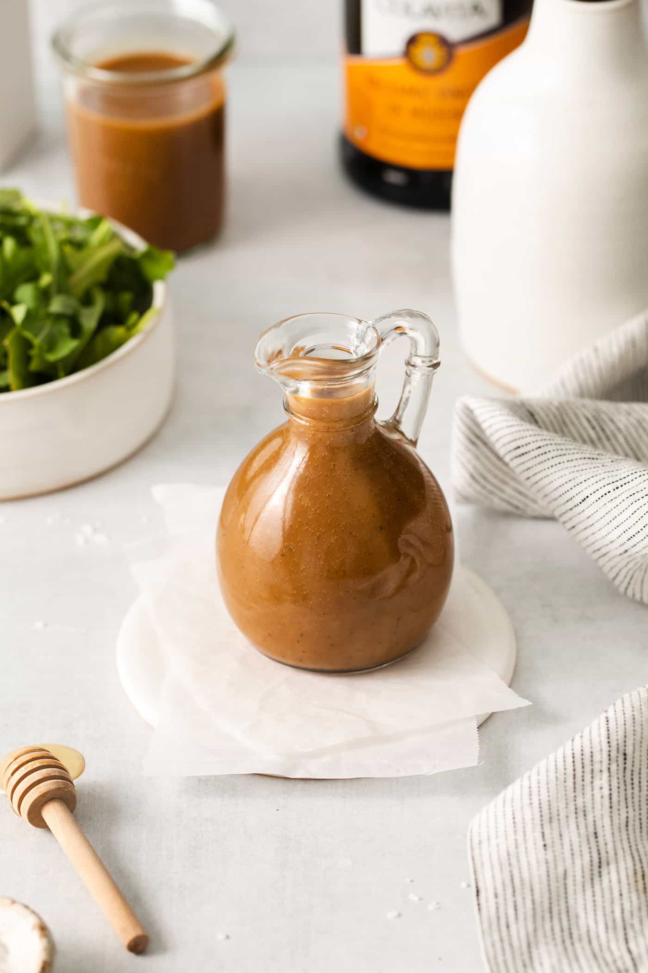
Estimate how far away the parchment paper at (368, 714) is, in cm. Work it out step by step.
Edge pixels: (117, 637), (516, 637)
Real span ~ 13.3 cm
Span in the image = 516 - 117 = 399 px
Focal length ~ 2430 px
Distance = focal length * real span / span in the image = 2430 * 13.3 / 399 = 81.0 cm
